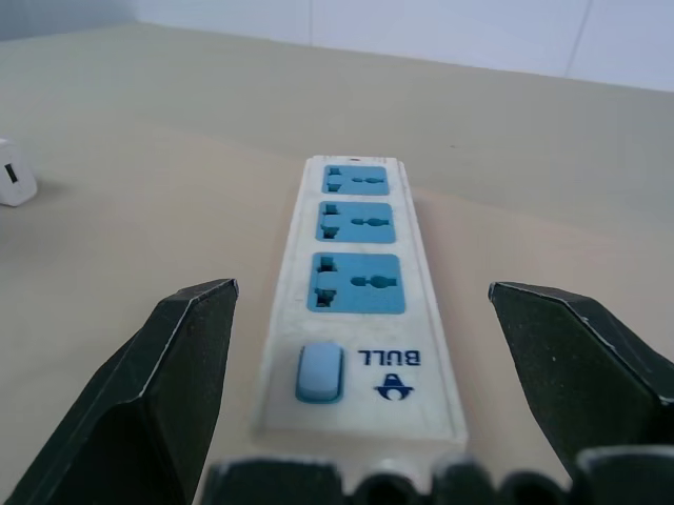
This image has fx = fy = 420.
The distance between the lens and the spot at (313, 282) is 16 centimeters.
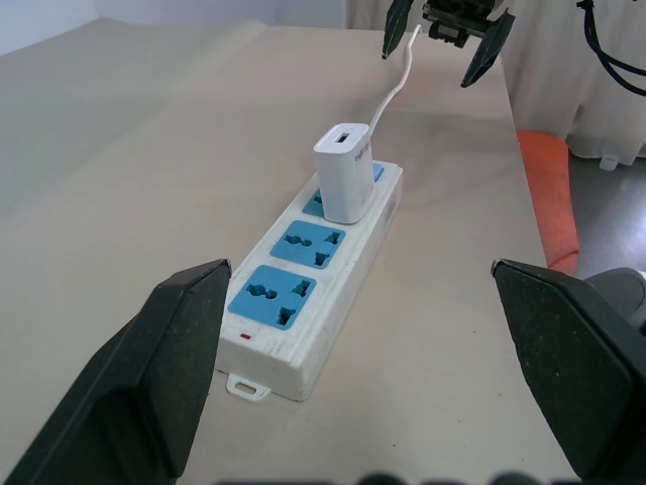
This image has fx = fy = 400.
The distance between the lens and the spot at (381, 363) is 20 centimeters.
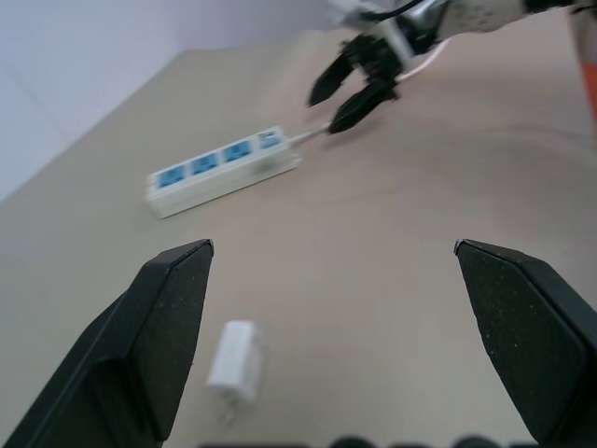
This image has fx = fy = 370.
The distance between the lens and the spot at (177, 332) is 8 centimeters.
